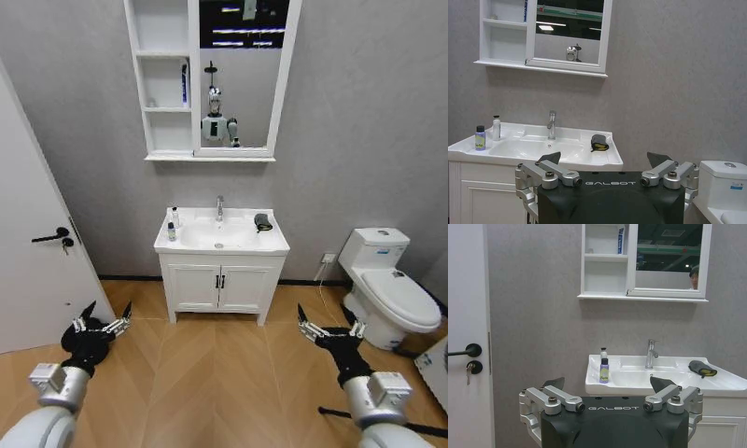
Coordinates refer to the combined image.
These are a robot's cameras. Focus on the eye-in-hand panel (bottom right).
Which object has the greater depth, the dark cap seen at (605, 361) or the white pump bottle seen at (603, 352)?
the white pump bottle
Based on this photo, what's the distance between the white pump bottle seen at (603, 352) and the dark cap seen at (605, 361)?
around 16.7 centimetres
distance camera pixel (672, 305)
around 120.9 centimetres
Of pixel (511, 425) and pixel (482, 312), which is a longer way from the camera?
pixel (511, 425)
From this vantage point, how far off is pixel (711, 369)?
around 108.4 centimetres
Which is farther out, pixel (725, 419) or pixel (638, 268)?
pixel (638, 268)
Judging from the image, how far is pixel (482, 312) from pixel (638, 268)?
around 86.6 centimetres
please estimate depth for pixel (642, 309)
around 121.0 centimetres
